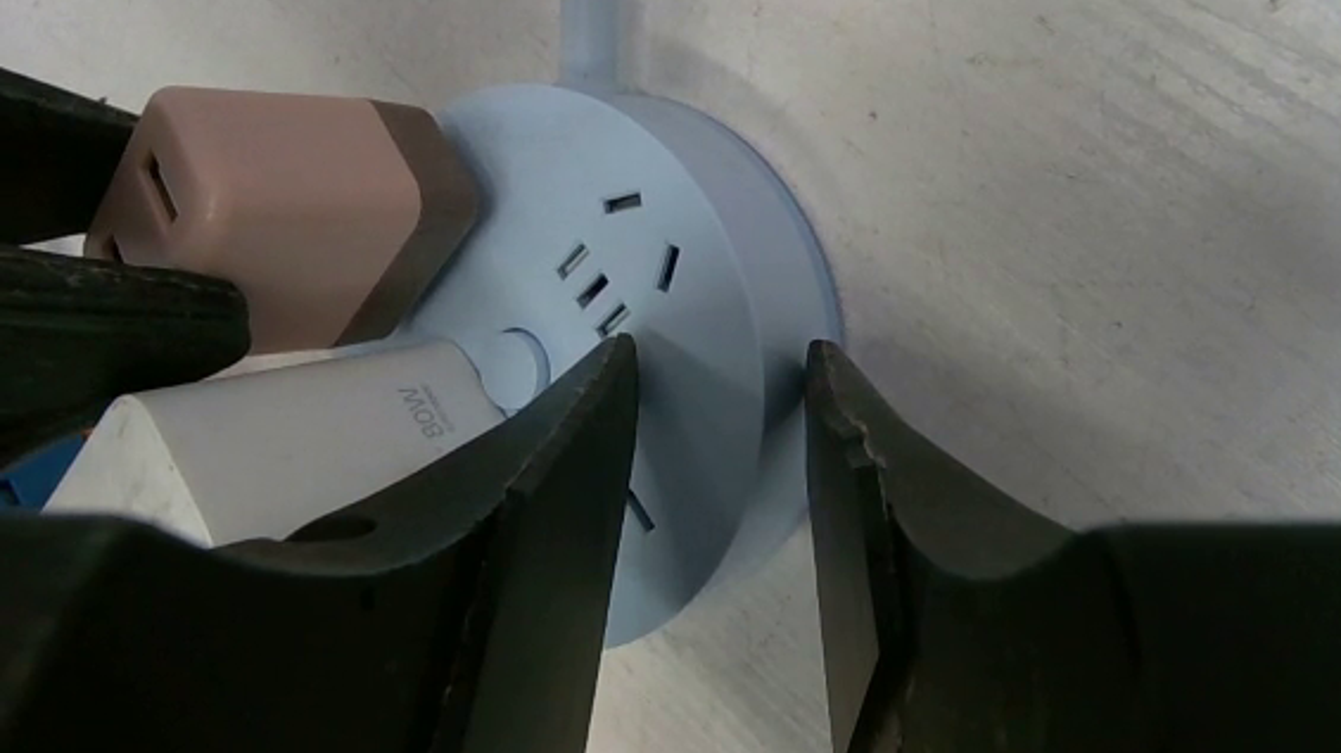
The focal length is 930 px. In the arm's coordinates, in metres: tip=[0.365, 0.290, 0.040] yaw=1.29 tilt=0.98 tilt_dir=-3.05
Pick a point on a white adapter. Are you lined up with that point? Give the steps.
White adapter: at (634, 222)
Spot straight below the gripper: (720, 361)
Offset right in the image ≈ -0.012 m
Offset up in the image ≈ 0.021 m
Image right, in the arm's axes = (cos(yaw), sin(yaw)) = (cos(1.29), sin(1.29)) = (0.277, 0.961)
Image up, in the arm's axes = (-sin(yaw), cos(yaw)) = (-0.961, 0.277)
Move = offset right × image right + offset up × image up = -0.012 × (0.277, 0.961) + 0.021 × (-0.961, 0.277) = (-0.024, -0.006) m
Target = tip + move = (0.365, 0.290) + (-0.024, -0.006) = (0.341, 0.284) m
Distance to move = √((-0.024)² + (-0.006)²) = 0.025 m
Lined up (within 0.02 m)? 0.025 ≥ 0.02, so no
